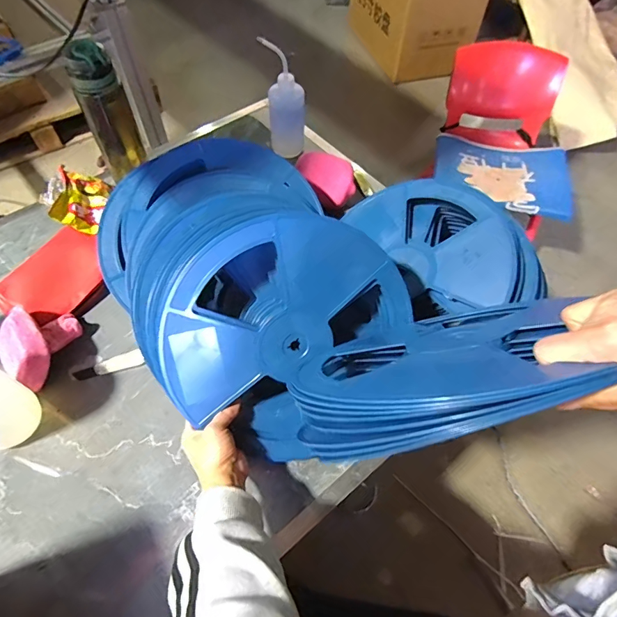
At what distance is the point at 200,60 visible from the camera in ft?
6.70

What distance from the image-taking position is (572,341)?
0.871ft

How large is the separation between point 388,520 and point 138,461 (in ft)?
2.04

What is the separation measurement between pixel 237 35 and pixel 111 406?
2172 millimetres

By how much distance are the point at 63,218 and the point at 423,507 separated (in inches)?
37.28

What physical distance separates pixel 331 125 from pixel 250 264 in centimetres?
141.7

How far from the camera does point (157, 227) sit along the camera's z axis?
0.63 m

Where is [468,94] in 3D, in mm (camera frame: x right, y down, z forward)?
(460, -616, 1231)

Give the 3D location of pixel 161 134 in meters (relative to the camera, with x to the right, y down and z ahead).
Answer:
(-0.446, -0.526, 1.295)

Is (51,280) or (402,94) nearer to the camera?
(51,280)

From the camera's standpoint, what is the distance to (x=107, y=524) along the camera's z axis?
0.55 meters

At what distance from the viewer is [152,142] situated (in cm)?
127.9

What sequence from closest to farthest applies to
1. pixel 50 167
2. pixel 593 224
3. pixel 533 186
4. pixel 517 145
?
1. pixel 533 186
2. pixel 517 145
3. pixel 593 224
4. pixel 50 167

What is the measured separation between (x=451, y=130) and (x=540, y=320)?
94.7 centimetres

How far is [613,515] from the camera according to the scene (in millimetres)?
977

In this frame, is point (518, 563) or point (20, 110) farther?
point (20, 110)

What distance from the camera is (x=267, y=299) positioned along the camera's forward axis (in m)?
0.56

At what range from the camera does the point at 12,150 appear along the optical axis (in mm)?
1584

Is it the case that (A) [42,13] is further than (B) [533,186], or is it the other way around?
(A) [42,13]

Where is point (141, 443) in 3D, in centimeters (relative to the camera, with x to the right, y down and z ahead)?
(-24.0, 19.4, 61.2)

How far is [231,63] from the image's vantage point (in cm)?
206.7

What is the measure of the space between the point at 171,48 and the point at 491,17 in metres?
1.56

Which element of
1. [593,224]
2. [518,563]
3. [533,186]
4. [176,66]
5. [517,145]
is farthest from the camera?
[176,66]
